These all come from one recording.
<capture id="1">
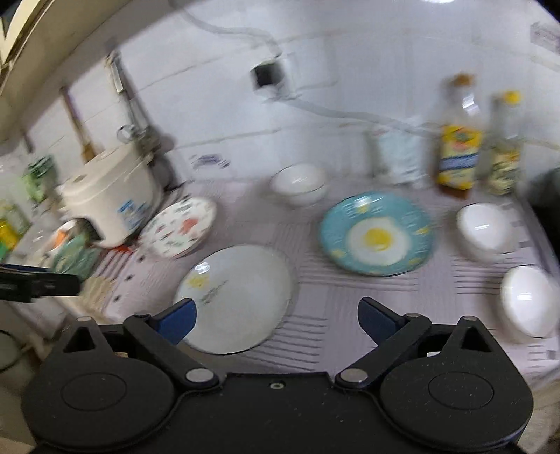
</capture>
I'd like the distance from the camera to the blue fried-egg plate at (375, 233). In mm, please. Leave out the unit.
446
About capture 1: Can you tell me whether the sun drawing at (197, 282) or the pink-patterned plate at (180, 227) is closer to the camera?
sun drawing
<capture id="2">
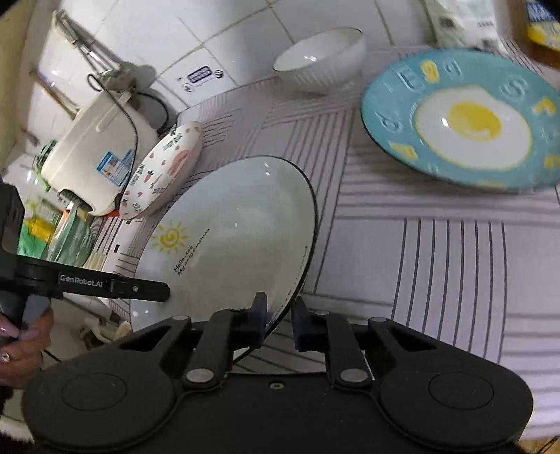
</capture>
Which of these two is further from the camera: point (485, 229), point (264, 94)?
point (264, 94)
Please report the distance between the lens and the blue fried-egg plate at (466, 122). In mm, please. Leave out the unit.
164
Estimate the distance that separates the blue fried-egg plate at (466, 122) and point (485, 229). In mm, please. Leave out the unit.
106
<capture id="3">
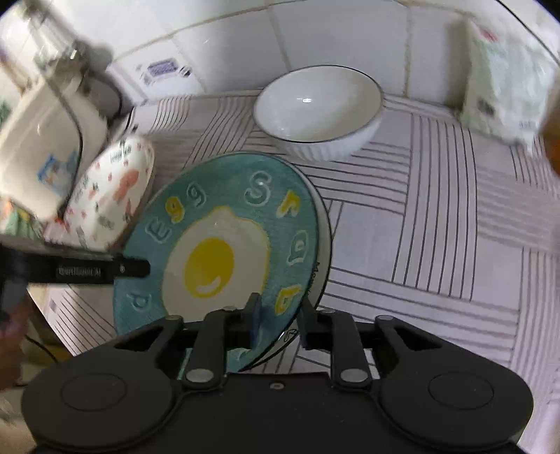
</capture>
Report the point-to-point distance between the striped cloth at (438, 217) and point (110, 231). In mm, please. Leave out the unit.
393
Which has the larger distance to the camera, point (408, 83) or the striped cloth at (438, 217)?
point (408, 83)
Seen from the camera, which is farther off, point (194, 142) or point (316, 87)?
point (194, 142)
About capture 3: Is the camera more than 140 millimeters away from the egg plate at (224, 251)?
Yes
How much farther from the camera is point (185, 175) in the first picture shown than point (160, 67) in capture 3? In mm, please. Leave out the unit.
406
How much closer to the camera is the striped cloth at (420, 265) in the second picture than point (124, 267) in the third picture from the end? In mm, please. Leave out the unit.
418
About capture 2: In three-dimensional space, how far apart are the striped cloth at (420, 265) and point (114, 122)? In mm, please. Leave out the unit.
565
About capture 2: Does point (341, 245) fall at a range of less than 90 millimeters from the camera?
No
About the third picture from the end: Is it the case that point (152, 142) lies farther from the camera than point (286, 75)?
Yes
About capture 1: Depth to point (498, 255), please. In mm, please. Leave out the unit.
312
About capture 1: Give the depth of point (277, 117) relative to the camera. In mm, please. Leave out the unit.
528
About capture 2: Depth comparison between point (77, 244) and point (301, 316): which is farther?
point (77, 244)
